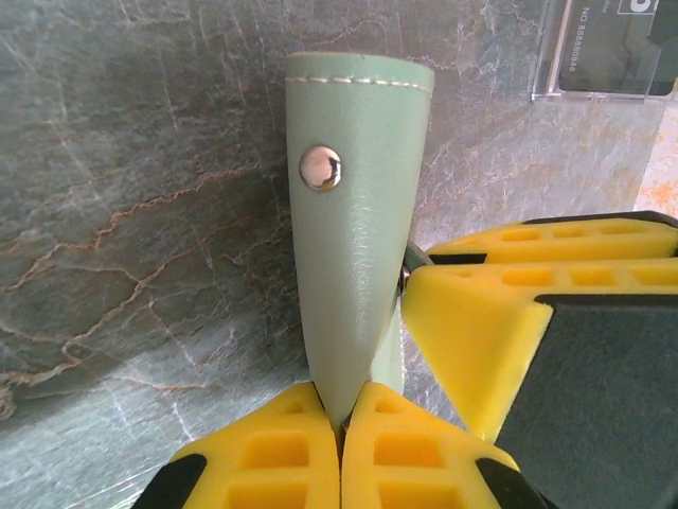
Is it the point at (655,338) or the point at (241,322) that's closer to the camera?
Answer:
The point at (655,338) is closer to the camera.
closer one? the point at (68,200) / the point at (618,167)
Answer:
The point at (68,200), I think.
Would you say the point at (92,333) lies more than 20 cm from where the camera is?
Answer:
no
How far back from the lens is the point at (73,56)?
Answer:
Roughly 7.1 cm.
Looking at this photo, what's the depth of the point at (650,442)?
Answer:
It's 7.7 cm away.
